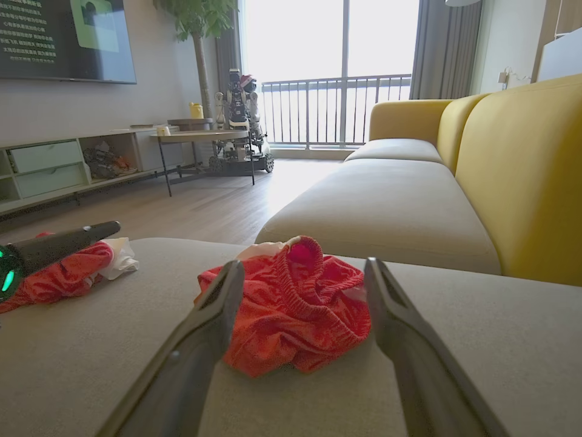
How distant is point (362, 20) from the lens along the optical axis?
3.680m

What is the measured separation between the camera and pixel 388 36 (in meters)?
3.610

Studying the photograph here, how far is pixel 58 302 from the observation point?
402 millimetres

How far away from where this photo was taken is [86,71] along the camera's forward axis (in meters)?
2.435

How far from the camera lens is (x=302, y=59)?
4.088 m

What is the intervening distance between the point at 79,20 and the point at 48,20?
9.65 inches

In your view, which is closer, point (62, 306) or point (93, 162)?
point (62, 306)

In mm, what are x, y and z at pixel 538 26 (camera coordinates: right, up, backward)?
(1219, 949, -1454)

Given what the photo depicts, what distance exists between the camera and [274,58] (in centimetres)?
421.4

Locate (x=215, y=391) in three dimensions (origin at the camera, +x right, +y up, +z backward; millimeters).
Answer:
(-67, -153, -252)

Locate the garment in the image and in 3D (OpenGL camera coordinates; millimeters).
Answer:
(298, 309), at (6, -78, -251)

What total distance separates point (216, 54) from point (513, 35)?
3.369 metres

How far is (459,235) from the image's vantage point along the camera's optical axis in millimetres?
652

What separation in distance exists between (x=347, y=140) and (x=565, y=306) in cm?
399.2

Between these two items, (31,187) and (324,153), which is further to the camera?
(324,153)

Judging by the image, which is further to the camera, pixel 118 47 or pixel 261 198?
pixel 118 47

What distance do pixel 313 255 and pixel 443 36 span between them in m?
3.877

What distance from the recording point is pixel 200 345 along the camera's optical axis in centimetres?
7.5

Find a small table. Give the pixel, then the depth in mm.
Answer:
[201, 137], 2459 mm
